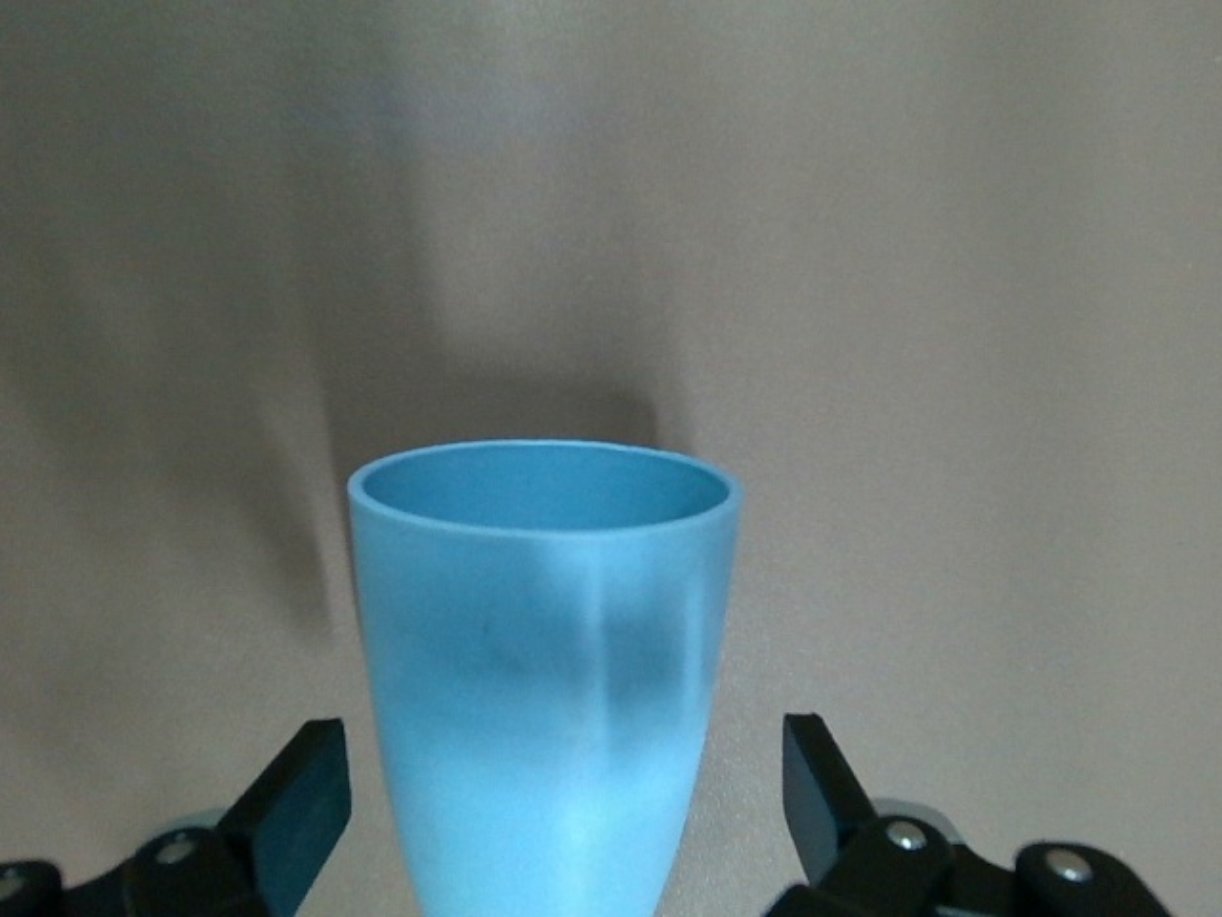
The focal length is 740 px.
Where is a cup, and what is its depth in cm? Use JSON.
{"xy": [545, 577], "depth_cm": 12.0}
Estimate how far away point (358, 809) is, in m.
0.193
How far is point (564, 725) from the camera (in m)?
0.125
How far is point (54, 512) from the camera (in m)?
0.174
